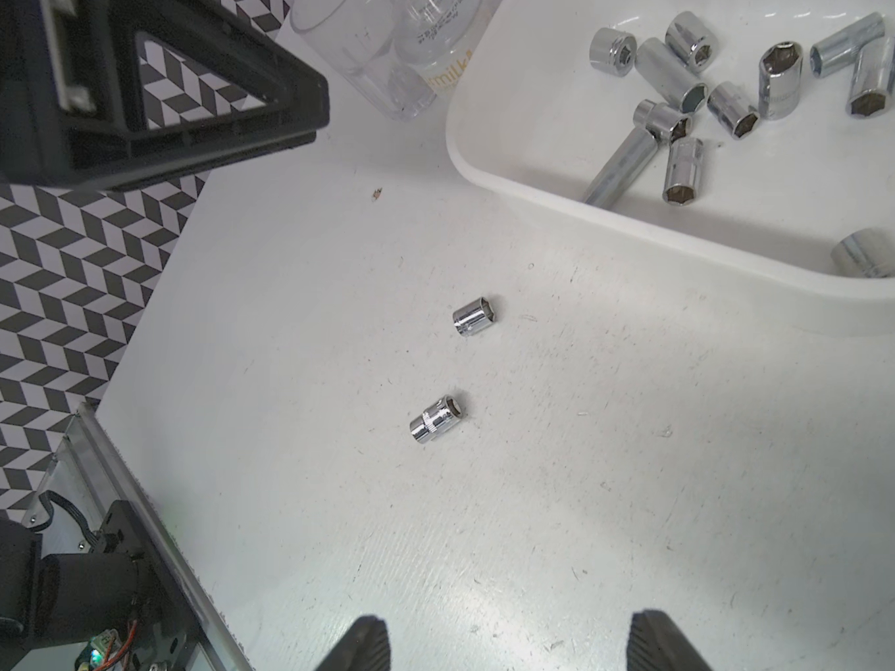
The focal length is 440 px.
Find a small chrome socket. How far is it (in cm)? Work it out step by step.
Location: (691, 39)
Endpoints: (672, 20), (710, 62)
Span in the image = sqrt((710 - 672)^2 + (62 - 20)^2) = 57 px
Actual span: about 2.9 cm
Distance from the camera = focal length * actual span / span in the image = 440 * 2.9 / 57 = 22.4 cm
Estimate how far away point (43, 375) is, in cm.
50.4
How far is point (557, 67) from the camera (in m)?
0.276
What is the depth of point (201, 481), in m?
0.365
